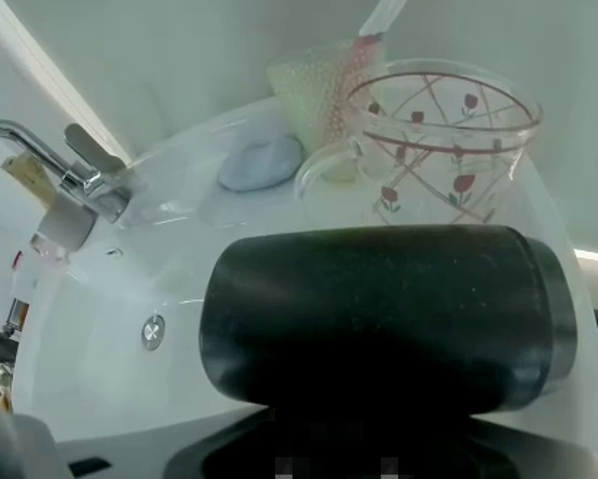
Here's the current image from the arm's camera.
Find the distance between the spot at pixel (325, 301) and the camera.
6.0 cm
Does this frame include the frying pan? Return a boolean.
false
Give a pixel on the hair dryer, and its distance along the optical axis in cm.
(381, 311), 5.4 cm
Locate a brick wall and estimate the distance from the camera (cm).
I can't answer that: there isn't a brick wall in the photo.
